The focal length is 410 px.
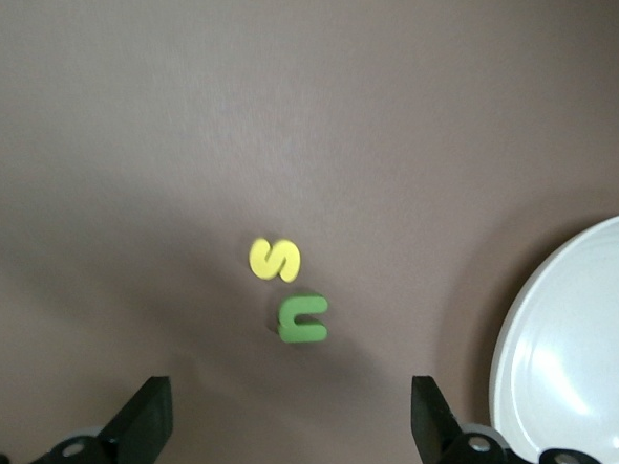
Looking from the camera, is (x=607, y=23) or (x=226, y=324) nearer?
(x=226, y=324)

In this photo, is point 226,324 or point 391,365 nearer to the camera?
point 226,324

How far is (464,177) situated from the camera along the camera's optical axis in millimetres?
224

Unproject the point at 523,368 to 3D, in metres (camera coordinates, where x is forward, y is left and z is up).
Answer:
(0.232, -0.124, -0.079)

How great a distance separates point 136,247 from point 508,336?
19.5 centimetres

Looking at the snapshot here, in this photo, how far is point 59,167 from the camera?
184mm

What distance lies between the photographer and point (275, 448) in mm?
215

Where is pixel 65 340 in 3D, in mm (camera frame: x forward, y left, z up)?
(190, 114, -51)

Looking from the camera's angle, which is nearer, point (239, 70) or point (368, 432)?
point (239, 70)

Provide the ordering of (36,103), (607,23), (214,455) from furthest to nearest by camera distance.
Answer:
(607,23) > (214,455) > (36,103)

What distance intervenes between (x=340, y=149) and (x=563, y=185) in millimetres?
140

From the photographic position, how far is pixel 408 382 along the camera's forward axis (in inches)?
8.97

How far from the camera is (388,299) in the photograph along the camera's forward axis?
8.70 inches

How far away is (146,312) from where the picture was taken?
196 millimetres

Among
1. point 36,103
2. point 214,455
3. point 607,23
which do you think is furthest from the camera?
point 607,23

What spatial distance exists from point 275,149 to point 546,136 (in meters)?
0.159

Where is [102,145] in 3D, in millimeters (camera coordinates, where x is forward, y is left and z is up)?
(186, 95, 40)

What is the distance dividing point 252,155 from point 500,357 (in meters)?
0.169

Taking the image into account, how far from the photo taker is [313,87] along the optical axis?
0.667 feet

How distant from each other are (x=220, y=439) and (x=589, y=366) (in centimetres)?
22.0

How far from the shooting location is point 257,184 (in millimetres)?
202

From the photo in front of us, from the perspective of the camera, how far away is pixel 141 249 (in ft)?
0.635

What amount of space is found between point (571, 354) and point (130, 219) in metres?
0.259
